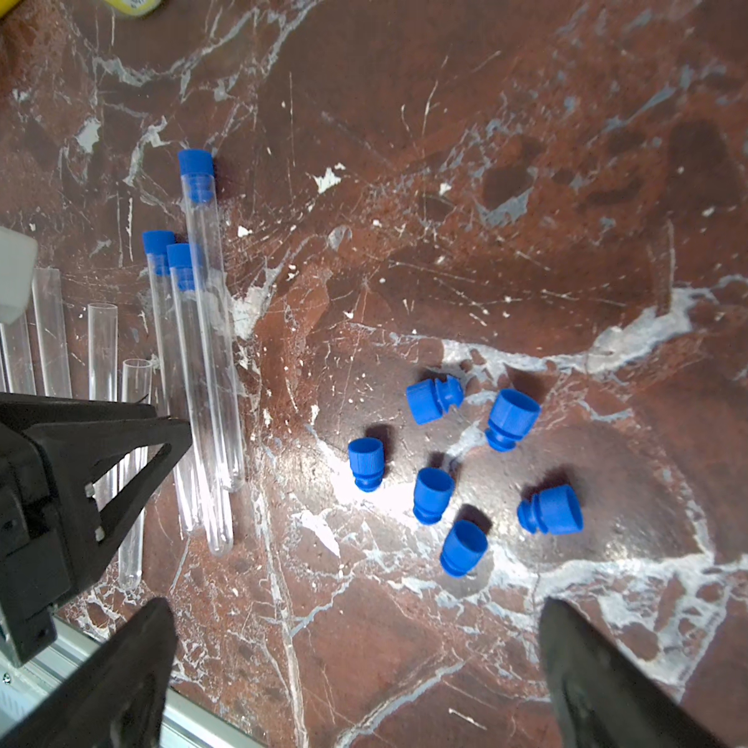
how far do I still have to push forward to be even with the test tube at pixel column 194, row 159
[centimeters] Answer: 15.4cm
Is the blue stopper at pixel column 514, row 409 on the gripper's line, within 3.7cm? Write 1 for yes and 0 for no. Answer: 0
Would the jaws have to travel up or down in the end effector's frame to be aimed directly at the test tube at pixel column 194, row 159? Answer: Up
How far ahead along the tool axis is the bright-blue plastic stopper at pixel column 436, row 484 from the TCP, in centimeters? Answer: 7.4cm
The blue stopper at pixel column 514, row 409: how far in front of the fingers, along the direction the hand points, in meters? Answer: 0.069m
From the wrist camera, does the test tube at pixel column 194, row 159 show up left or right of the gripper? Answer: Left
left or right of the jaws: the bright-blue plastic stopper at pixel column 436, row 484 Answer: Right
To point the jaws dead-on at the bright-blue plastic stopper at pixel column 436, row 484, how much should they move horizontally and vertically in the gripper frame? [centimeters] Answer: Right 3.3cm; down 2.7cm
